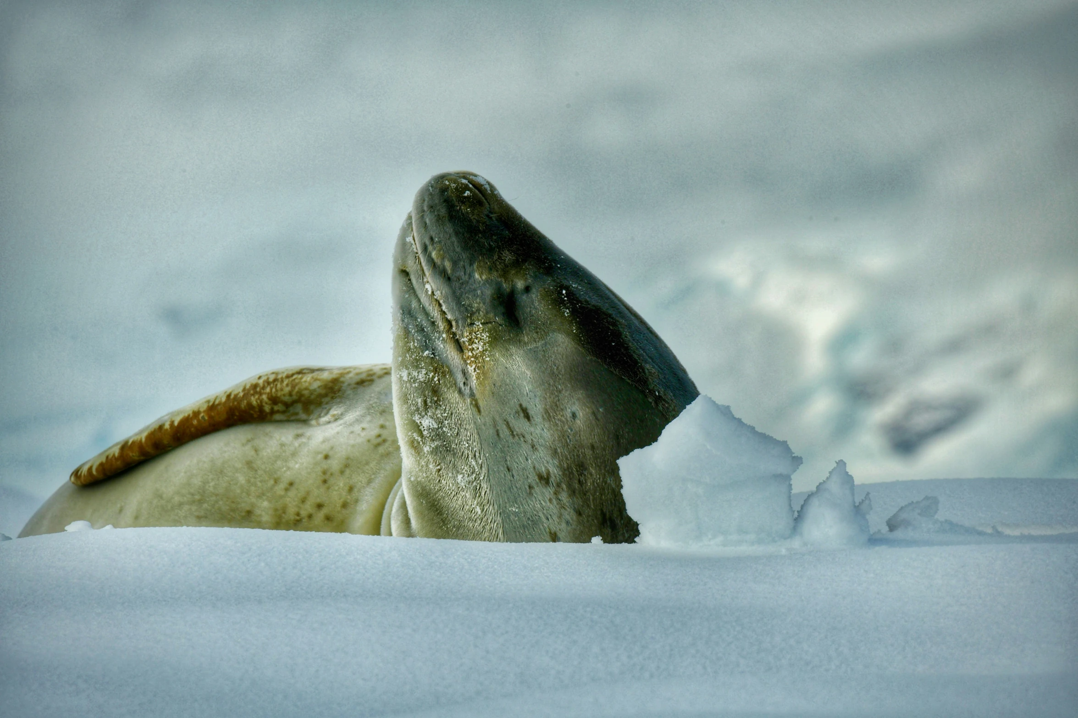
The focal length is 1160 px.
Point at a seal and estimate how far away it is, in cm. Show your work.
Location: (446, 393)
Edges: (26, 528), (656, 339)
Size in pixels = √((656 − 26)² + (528 − 339)²) = 658 px
Physical size ≈ 100.0 cm
Depth = focal length × physical size ÷ size in pixels = 1160 × 100.0 ÷ 658 = 176.3 cm
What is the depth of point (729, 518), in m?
1.328
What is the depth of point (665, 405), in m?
1.675
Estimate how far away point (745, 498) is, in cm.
133.0
